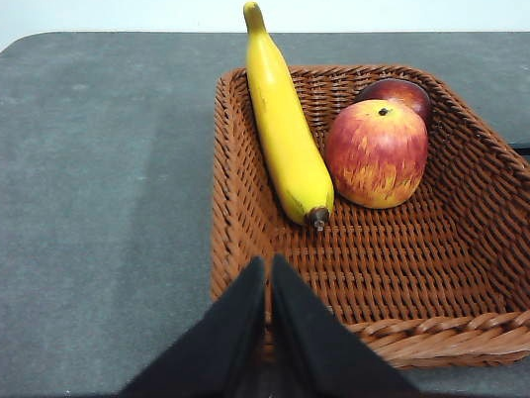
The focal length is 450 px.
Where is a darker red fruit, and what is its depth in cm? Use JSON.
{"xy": [399, 94], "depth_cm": 35.3}
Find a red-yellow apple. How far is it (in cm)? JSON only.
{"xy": [377, 153], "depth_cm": 29.0}
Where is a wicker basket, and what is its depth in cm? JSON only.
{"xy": [498, 221], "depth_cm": 27.8}
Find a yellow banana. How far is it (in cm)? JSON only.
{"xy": [286, 131], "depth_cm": 32.8}
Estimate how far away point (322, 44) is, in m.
0.693
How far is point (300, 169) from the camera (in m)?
0.289
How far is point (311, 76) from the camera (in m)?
0.422
